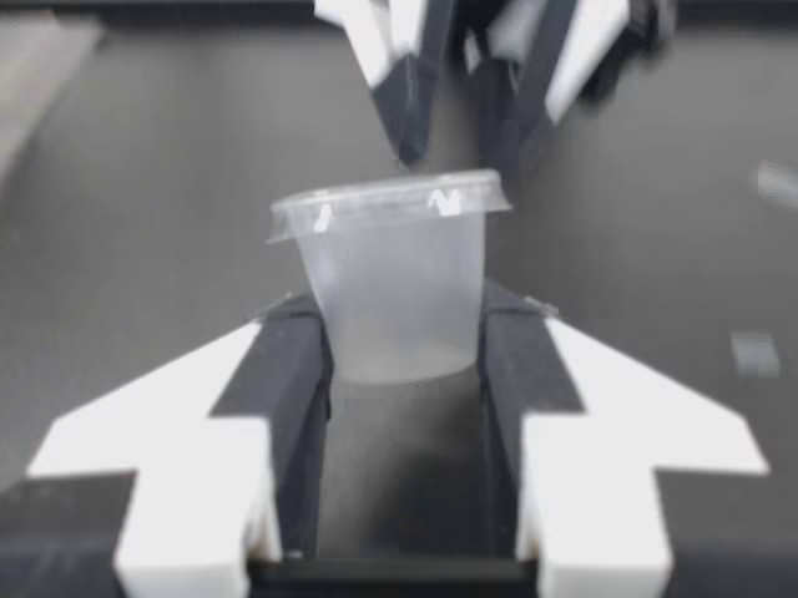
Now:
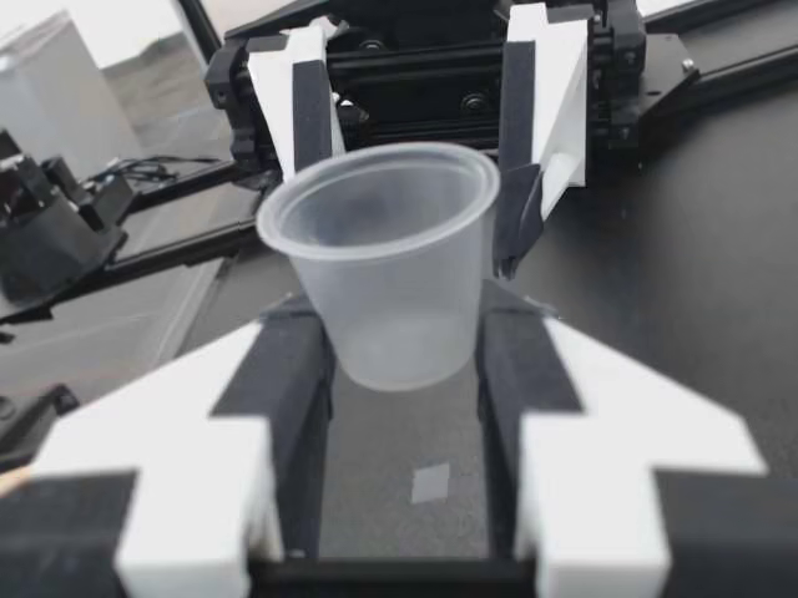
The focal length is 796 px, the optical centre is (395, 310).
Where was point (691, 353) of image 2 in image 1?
[576, 275]
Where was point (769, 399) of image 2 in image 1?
[635, 336]
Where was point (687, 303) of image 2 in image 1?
[583, 226]
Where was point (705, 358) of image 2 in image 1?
[587, 283]
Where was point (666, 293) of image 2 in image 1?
[566, 211]
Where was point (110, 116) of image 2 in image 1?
out of view
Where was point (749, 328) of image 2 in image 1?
[633, 266]
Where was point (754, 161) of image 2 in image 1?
[674, 104]
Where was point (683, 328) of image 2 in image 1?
[575, 249]
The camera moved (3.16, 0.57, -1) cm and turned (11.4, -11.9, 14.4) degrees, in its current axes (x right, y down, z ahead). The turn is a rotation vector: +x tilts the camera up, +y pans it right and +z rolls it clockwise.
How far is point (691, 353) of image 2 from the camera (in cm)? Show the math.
Match in image 1: (576, 275)
Lens distortion: small
Corrected for the turn = (576, 275) rotated by (-11.4, 11.9, -14.4) degrees = (766, 367)
Parallax in x = 766 - 691 = 75 px
Pixels from centre = 766 - 395 = 371 px
Depth = (focal length × move right - pixels from centre × move ahead) / parallax = (796 × 3.16 - 371 × (-1)) / 75 = (2515.36 - (-371)) / 75 = 2886.36 / 75 = 38.5 cm
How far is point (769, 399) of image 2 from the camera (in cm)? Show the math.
Match in image 1: (635, 336)
Lens distortion: small
Corrected for the turn = (635, 336) rotated by (-11.4, 11.9, -14.4) degrees = (856, 416)
Parallax in x = 856 - 769 = 87 px
Pixels from centre = 856 - 395 = 461 px
Depth = (focal length × move right - pixels from centre × move ahead) / parallax = (796 × 3.16 - 461 × (-1)) / 87 = (2515.36 - (-461)) / 87 = 2976.36 / 87 = 34.2 cm
